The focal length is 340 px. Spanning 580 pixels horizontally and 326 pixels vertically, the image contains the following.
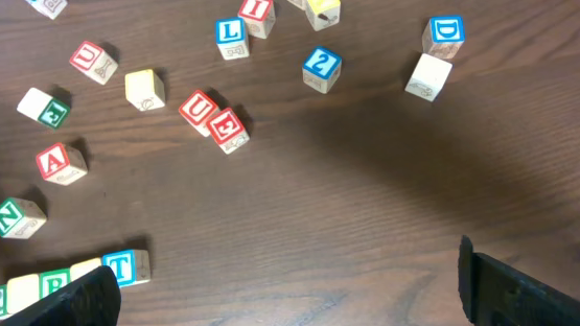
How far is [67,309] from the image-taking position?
6.9cm

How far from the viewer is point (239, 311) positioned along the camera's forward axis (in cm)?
31.1

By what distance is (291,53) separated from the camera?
0.383 metres

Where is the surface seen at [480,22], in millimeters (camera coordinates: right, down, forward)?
(209, -154, 377)

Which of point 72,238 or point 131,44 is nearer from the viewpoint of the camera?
point 72,238

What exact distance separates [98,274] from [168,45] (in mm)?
369

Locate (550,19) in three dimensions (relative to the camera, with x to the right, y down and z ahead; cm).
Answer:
(28.1, -15.5, 37.2)

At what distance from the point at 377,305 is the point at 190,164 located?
22.9 cm

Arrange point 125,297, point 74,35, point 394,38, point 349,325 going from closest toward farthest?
point 349,325, point 125,297, point 394,38, point 74,35

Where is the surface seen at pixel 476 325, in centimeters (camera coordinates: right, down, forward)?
(4.9, 4.3, 8.9)

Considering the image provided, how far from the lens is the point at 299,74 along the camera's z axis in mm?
375

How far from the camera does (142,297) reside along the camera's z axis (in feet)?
1.053

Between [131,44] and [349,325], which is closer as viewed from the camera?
[349,325]

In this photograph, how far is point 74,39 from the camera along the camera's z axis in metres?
0.411

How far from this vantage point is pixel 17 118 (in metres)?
0.386

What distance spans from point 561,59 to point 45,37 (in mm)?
592

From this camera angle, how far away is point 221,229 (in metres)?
0.334

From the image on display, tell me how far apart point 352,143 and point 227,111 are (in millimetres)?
130

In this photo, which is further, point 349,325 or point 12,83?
point 12,83

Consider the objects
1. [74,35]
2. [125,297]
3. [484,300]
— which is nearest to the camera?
[484,300]

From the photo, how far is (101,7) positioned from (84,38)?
0.046 meters

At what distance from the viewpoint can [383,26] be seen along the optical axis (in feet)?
1.259

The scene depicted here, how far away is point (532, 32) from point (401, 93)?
158 mm
